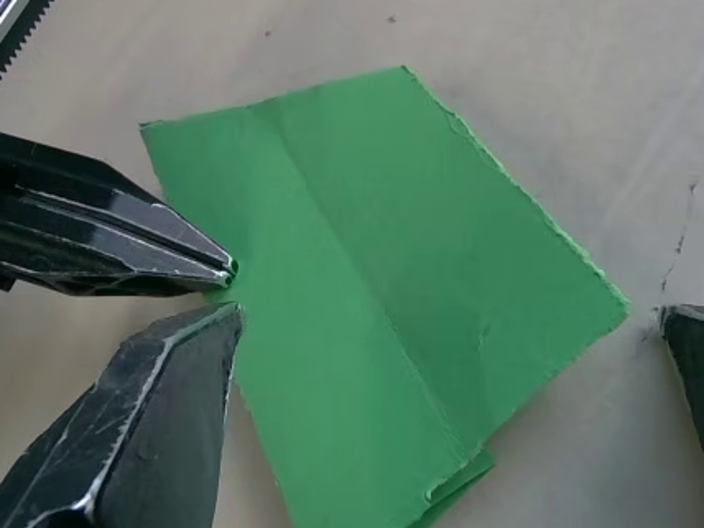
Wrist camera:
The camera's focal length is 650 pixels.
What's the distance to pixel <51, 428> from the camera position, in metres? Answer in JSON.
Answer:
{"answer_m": 0.069}
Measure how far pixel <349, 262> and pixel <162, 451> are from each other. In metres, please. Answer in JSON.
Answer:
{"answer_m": 0.066}
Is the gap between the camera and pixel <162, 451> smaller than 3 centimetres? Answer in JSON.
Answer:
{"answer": false}
